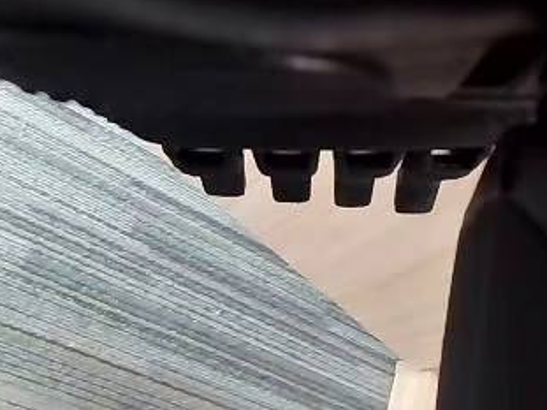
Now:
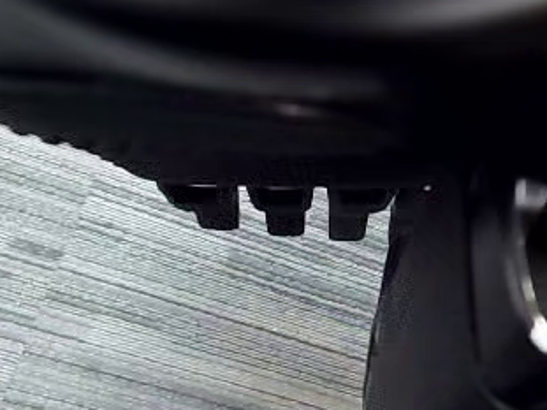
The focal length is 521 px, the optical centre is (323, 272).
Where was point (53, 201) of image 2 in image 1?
out of view
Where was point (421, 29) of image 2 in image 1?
on the gripper
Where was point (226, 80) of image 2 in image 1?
on the gripper
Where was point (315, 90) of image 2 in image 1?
on the gripper
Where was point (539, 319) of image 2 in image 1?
moved
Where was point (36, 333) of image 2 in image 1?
out of view
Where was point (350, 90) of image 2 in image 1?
on the gripper
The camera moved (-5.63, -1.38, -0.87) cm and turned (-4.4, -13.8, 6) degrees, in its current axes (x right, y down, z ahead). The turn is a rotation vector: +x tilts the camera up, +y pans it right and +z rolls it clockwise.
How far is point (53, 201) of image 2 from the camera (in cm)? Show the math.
Same point in image 1: out of view, so can't triangulate
Depth ≈ 51.7 cm
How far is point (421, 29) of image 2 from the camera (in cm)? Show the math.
Same point in image 1: it moves with the camera, so can't triangulate
Depth ≈ 4.4 cm
